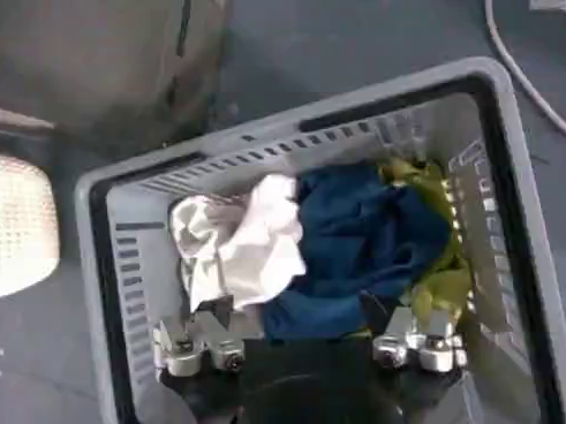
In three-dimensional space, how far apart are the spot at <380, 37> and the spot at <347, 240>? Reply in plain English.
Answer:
Straight-line distance, the spot at <380, 37> to the spot at <347, 240>: 11.2 in.
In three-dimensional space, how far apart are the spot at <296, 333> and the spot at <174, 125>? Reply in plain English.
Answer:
Straight-line distance, the spot at <296, 333> to the spot at <174, 125>: 12.7 in.
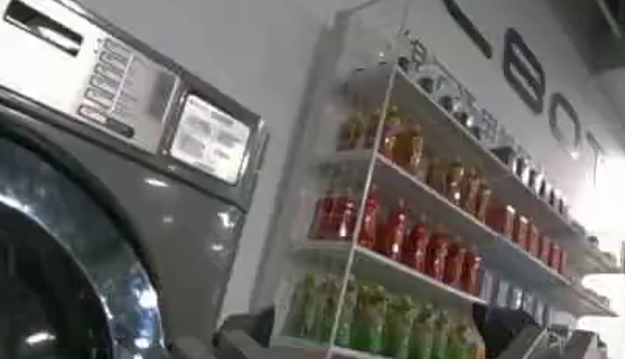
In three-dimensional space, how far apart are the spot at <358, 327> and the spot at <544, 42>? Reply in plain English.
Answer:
Straight-line distance, the spot at <358, 327> to the spot at <544, 42>: 116.9 in.
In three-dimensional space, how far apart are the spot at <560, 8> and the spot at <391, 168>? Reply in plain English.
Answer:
Straight-line distance, the spot at <560, 8> to the spot at <391, 168>: 122.7 in.
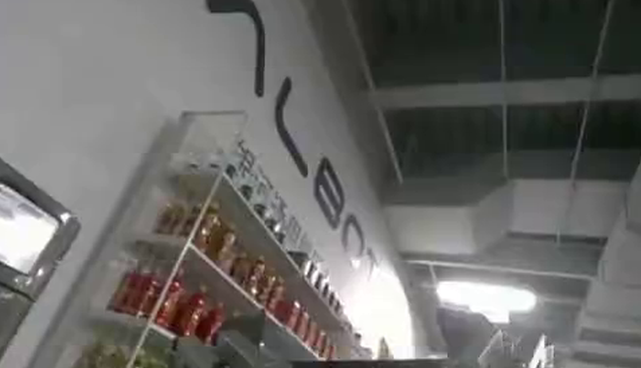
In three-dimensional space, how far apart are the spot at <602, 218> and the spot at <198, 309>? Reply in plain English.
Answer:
Straight-line distance, the spot at <602, 218> to the spot at <198, 309>: 187.6 in.
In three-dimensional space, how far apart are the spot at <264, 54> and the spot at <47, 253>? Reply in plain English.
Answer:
Straight-line distance, the spot at <264, 54> to the spot at <47, 253>: 94.9 in.
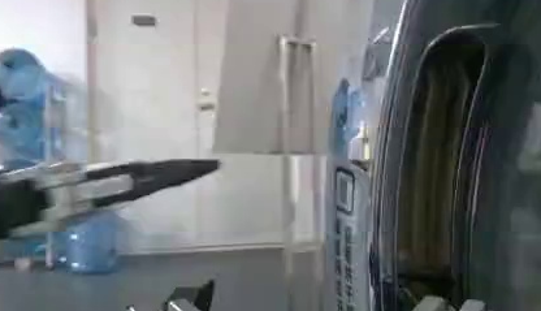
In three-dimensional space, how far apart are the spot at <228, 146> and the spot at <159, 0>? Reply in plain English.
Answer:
Straight-line distance, the spot at <228, 146> to the spot at <159, 0>: 97.8 in.
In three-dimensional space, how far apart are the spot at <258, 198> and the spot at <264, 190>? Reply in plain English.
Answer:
Straight-line distance, the spot at <258, 198> to the spot at <264, 190>: 3.2 in.
